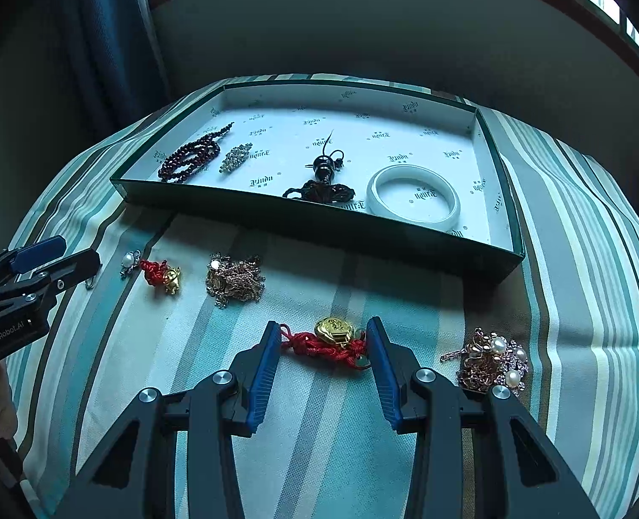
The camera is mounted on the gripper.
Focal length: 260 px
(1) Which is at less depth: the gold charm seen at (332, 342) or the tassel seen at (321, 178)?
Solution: the gold charm
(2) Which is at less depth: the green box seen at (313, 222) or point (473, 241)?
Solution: point (473, 241)
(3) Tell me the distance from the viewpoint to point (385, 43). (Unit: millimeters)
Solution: 463 millimeters
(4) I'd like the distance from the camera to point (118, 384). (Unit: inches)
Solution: 4.4 inches
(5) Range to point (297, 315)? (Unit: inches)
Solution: 5.3 inches
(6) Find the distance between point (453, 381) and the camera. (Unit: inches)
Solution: 4.3 inches
